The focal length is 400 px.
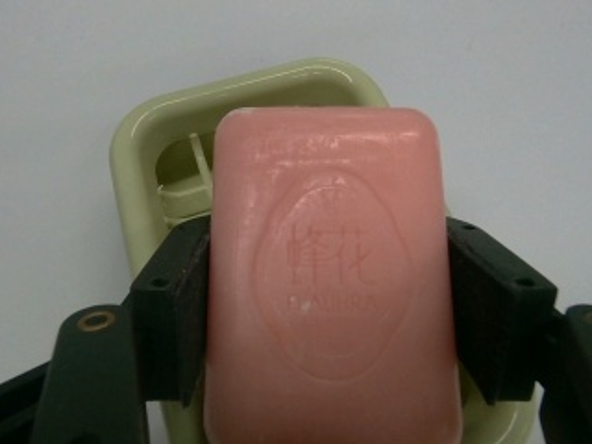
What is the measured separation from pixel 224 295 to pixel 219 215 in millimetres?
15

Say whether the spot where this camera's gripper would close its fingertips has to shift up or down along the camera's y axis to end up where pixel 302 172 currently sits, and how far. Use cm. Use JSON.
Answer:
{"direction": "up", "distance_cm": 1.7}

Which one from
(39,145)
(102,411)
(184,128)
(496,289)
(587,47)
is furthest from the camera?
(587,47)

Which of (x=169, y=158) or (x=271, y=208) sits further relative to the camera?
(x=169, y=158)

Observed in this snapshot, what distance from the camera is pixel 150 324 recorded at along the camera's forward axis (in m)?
0.066

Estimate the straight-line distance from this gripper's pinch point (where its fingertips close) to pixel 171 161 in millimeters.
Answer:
56

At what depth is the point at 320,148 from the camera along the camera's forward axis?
0.078 metres

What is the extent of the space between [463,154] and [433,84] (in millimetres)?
35

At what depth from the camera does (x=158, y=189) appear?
12.0 cm

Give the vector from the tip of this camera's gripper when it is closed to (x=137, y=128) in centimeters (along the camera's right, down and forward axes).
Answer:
(-5.1, -3.5, 0.2)

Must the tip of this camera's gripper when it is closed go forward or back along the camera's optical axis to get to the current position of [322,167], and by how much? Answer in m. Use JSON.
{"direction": "back", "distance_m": 0.036}

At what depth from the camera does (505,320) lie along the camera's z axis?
0.069 metres

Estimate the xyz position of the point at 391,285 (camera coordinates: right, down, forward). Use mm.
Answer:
(17, 12, 74)

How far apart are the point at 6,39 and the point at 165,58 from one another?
70 mm

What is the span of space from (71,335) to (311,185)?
0.156 ft

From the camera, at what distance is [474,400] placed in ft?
0.277

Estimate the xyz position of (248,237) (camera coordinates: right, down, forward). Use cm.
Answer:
(-0.9, 0.3, 7.5)

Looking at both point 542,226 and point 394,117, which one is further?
point 542,226

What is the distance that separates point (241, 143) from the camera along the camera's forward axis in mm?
78

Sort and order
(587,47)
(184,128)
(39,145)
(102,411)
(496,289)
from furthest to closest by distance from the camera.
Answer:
1. (587,47)
2. (39,145)
3. (184,128)
4. (496,289)
5. (102,411)

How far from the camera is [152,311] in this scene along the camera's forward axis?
0.066 meters

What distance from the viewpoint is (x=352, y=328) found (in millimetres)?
72

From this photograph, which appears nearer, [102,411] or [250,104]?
[102,411]

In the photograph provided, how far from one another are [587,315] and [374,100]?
8.2cm

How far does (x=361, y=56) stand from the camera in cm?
17.3

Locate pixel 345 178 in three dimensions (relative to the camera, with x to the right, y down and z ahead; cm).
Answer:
(0.9, -0.8, 7.7)

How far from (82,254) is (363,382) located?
0.346 ft
